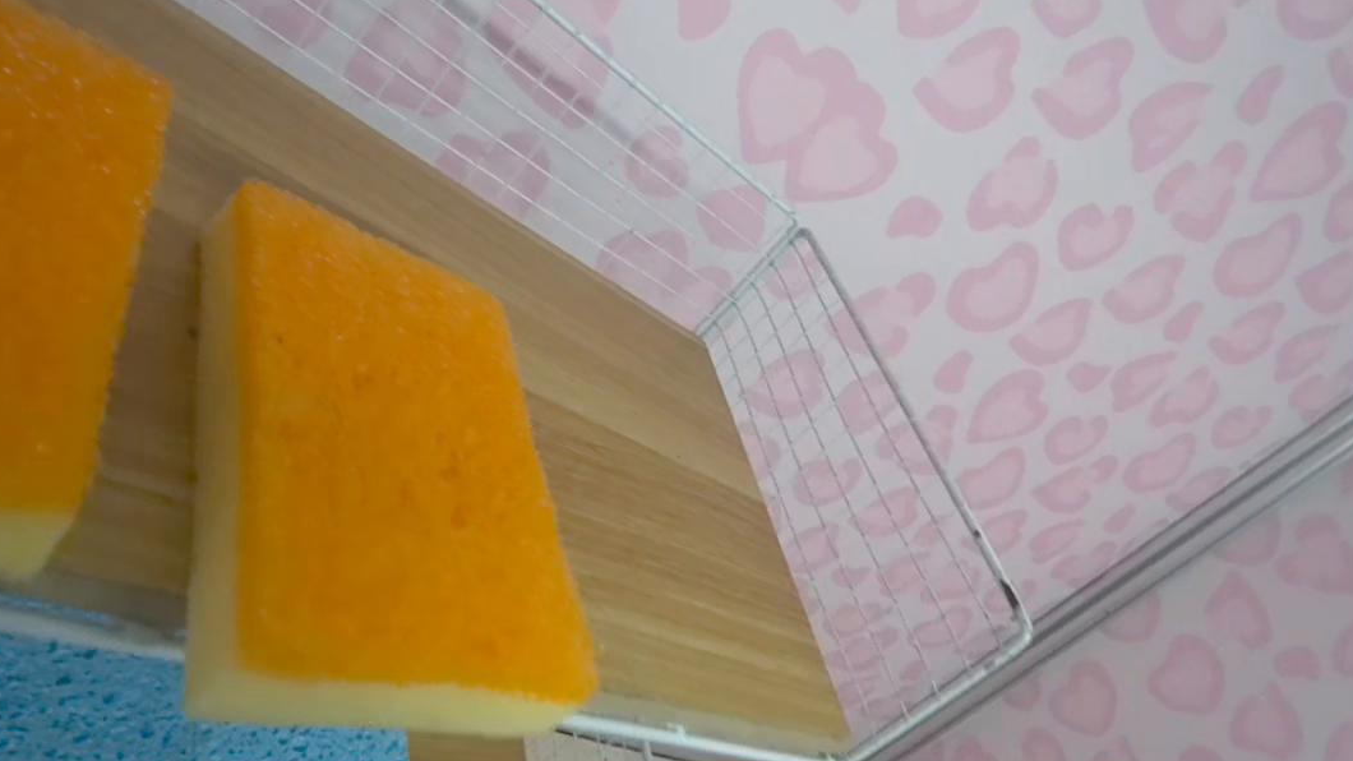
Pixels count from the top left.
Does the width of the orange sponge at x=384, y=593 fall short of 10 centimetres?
yep

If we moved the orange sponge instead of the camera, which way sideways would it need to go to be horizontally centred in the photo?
right

